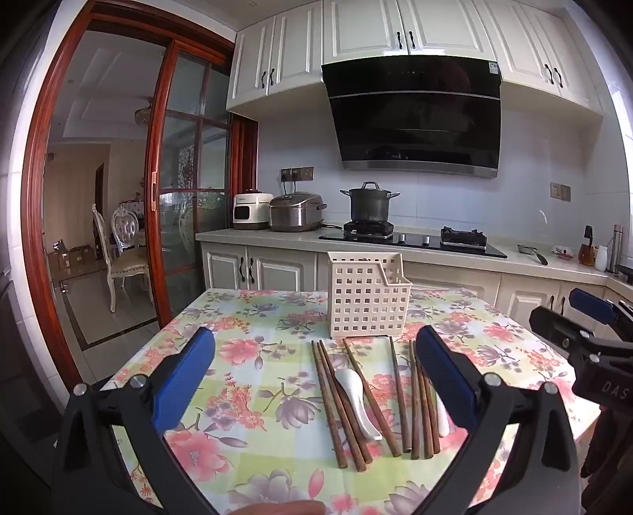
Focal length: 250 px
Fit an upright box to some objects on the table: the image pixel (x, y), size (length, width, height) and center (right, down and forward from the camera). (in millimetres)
1. white spoon: [350, 381], [126, 29, 19], [54, 179, 259] mm

